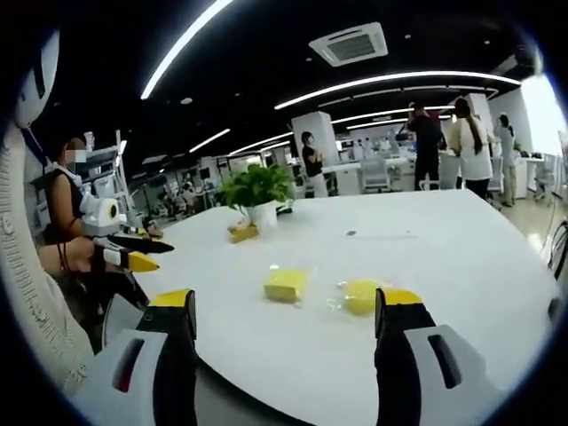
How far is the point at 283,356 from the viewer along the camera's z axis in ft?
0.805

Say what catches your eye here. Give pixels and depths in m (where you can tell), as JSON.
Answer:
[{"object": "table", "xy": [443, 248], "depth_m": 0.381}, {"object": "potted plant", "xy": [257, 192], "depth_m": 0.797}, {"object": "seated person", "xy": [67, 214]}, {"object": "cuboid block", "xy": [286, 283], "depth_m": 0.399}, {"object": "rounder block", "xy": [358, 296], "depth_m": 0.307}]

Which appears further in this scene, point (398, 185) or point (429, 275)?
point (398, 185)

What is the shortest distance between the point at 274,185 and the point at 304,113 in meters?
5.299

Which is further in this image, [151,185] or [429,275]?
[151,185]

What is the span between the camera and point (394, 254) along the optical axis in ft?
1.488

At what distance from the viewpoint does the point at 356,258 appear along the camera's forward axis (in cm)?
49.2

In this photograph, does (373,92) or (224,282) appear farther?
(373,92)

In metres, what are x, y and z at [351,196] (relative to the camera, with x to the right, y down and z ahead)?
(0.439, -0.087, 1.181)

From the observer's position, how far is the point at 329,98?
14.807ft

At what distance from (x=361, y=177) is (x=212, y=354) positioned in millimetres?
3335

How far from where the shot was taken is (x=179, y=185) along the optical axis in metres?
5.383

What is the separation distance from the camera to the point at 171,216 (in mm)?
4992

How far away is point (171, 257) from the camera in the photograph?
2.557 ft

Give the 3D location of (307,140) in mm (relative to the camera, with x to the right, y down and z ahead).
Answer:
(387, -1206, 3101)

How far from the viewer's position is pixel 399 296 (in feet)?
0.275

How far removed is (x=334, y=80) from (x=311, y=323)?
4278mm

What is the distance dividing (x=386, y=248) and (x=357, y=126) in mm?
6169
